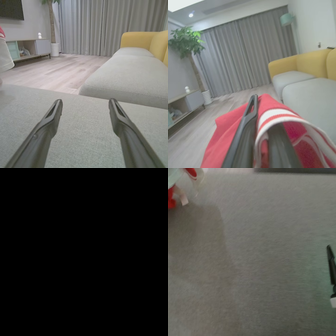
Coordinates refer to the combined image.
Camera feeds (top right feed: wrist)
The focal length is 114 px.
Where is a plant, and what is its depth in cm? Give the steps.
Location: (184, 42)
Edges: (180, 28), (187, 55)
Span in the image = √((187 − 180)² + (55 − 28)²) = 28 px
True span ≈ 62.4 cm
Depth = focal length × true span ÷ span in the image = 114 × 62.4 ÷ 28 = 254.1 cm
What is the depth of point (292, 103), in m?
0.988
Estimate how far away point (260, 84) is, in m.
3.627
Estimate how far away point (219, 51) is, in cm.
342.2
